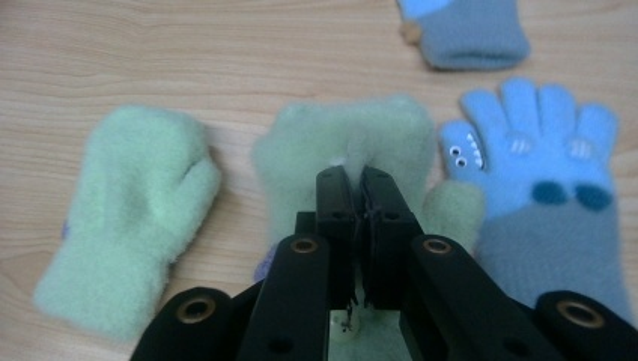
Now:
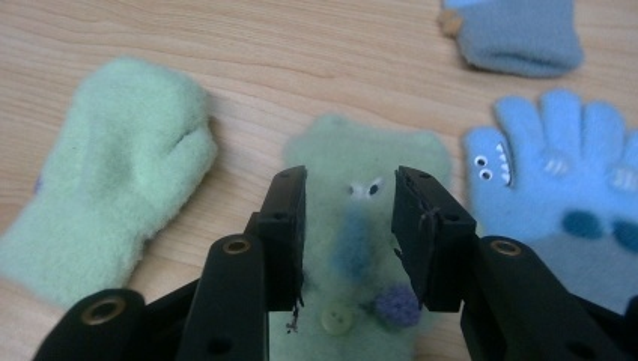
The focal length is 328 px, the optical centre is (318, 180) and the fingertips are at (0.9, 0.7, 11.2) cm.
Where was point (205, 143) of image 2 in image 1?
[211, 171]
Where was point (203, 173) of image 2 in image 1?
[213, 198]
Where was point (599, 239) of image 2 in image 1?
[565, 204]
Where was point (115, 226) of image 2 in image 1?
[141, 255]
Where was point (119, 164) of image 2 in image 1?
[136, 201]
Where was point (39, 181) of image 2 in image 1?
[66, 226]
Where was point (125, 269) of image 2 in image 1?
[156, 293]
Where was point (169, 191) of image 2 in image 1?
[184, 218]
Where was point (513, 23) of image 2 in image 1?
[465, 25]
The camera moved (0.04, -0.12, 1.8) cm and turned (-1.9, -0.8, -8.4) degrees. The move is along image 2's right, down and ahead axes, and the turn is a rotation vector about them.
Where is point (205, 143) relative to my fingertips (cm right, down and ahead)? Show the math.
Same point in image 1: (211, 171)
Lens distortion: small
Corrected for the turn = (211, 171) rotated by (1.9, 0.8, 8.4) degrees = (219, 145)
Shift in x = 219 - 205 = 14 px
Pixels from centre = 219 - 318 = -99 px
Depth = (focal length × move right - pixels from centre × move ahead) / shift = (328 × 0.04 - (-99) × 1.8) / 14 = (13.12 - (-178.2)) / 14 = 191.32 / 14 = 13.7 cm
Right of the camera = (x - centre x) × depth / focal length = (205 - 318) × 13.7 / 328 = -4.7 cm
Down from the camera = (y - centre y) × depth / focal length = (143 - 180) × 13.7 / 328 = -1.5 cm
Offset = (right, down, depth) - fingertips = (-4.7, -1.5, 13.7) - (0.9, 0.7, 11.2) = (-5.6, -2.2, 2.5) cm
If I closed now, would that point be between the fingertips? no
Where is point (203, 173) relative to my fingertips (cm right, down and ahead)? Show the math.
Same point in image 1: (213, 198)
Lens distortion: small
Corrected for the turn = (213, 198) rotated by (1.9, 0.8, 8.4) degrees = (217, 172)
Shift in x = 217 - 203 = 14 px
Pixels from centre = 217 - 318 = -101 px
Depth = (focal length × move right - pixels from centre × move ahead) / shift = (328 × 0.04 - (-101) × 1.8) / 14 = (13.12 - (-181.8)) / 14 = 194.92 / 14 = 13.9 cm
Right of the camera = (x - centre x) × depth / focal length = (203 - 318) × 13.9 / 328 = -4.9 cm
Down from the camera = (y - centre y) × depth / focal length = (173 - 180) × 13.9 / 328 = -0.3 cm
Offset = (right, down, depth) - fingertips = (-4.9, -0.3, 13.9) - (0.9, 0.7, 11.2) = (-5.8, -1.0, 2.7) cm
If I closed now, would that point be between the fingertips? no
